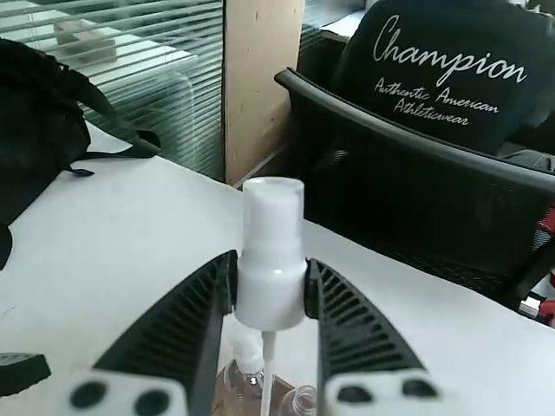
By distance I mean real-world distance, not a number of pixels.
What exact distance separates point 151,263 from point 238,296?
42.3 centimetres

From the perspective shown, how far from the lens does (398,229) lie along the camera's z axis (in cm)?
64.5

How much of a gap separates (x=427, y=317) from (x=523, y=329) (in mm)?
121

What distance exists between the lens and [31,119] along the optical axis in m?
0.611

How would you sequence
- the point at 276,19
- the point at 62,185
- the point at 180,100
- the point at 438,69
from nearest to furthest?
the point at 62,185, the point at 438,69, the point at 180,100, the point at 276,19

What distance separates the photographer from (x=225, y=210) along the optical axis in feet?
2.036

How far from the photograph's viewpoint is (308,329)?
459mm

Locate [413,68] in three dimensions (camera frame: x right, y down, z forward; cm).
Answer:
(28.0, -30.7, 85.9)

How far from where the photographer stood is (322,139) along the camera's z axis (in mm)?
611

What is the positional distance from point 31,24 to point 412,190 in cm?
72.9

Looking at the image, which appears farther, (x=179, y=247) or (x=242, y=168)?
(x=242, y=168)

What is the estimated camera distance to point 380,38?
888 millimetres

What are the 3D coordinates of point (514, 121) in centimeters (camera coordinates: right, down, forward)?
(48.5, -18.3, 83.0)

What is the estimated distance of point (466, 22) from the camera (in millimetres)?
793

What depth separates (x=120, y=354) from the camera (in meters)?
0.083

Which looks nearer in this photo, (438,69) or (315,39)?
(438,69)

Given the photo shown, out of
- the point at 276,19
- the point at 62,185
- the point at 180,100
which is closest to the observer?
the point at 62,185

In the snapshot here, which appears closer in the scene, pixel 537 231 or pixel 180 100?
pixel 537 231

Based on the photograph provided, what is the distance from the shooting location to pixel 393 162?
54.9cm

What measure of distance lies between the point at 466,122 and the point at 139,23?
0.765 m

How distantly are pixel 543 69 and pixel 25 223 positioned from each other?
3.125ft

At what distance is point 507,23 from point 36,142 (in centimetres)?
88.2

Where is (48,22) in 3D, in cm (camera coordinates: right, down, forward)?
(-44.2, -34.8, 72.9)
